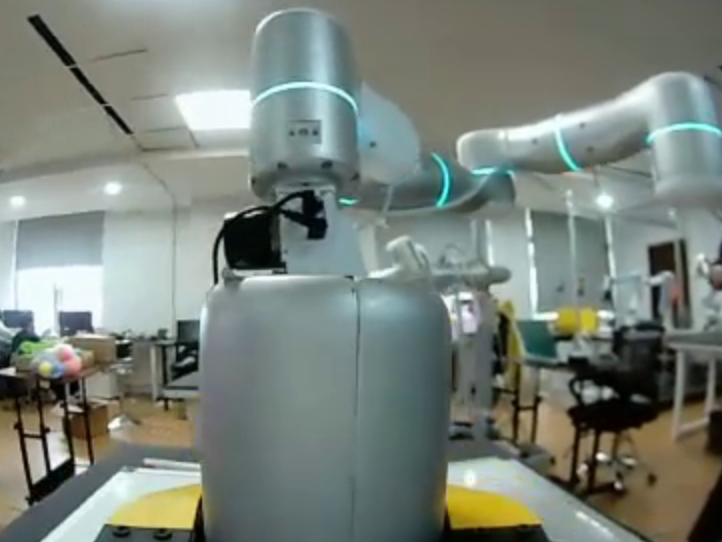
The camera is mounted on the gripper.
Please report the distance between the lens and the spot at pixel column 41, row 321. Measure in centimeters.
Maybe 404.7 cm.
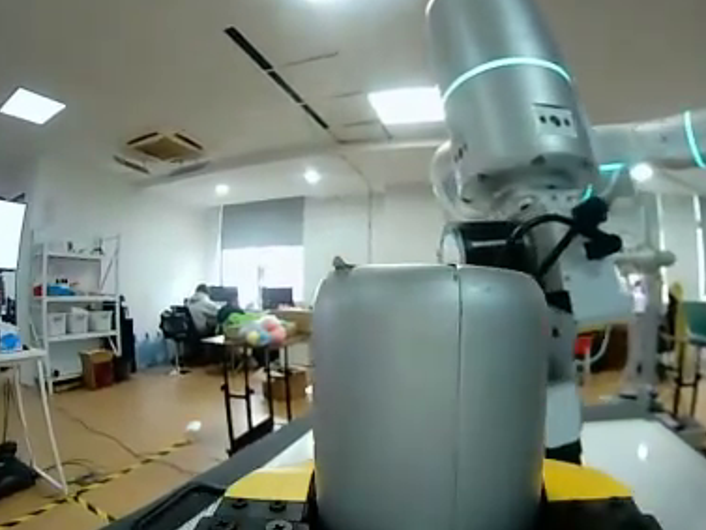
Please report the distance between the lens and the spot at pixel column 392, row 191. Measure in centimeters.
Maybe 506.4 cm.
